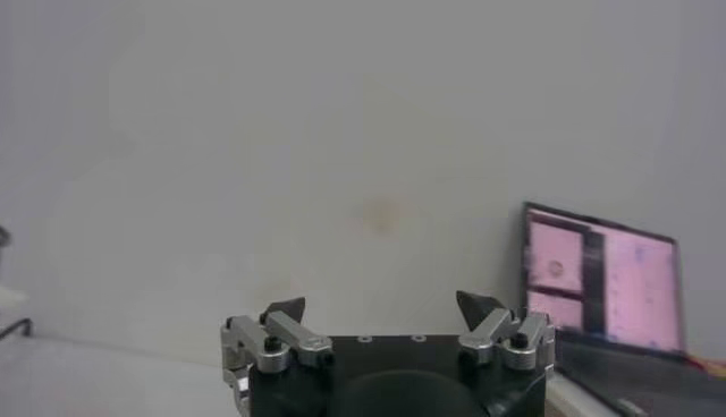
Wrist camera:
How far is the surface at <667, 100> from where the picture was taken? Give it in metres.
0.810
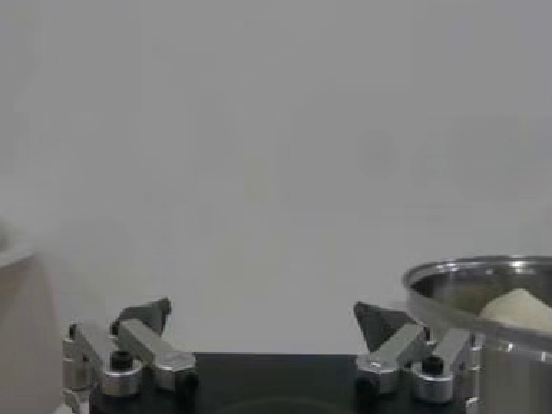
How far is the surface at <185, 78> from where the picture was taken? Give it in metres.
0.697
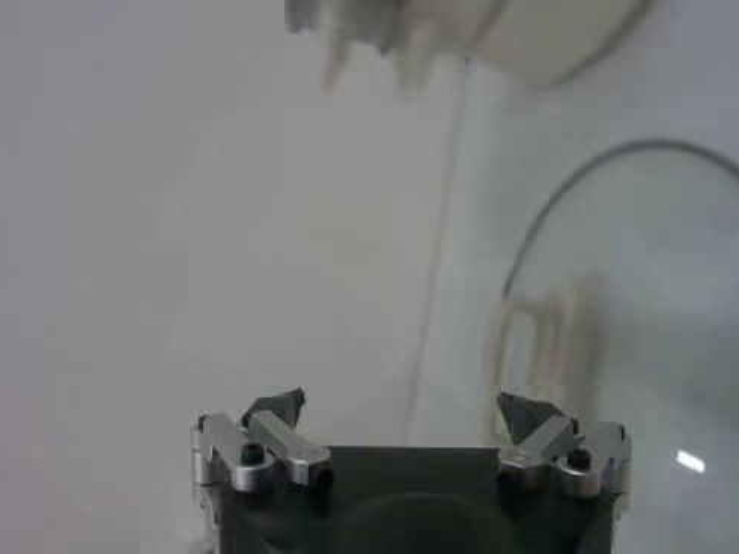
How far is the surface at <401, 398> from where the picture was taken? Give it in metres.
0.692
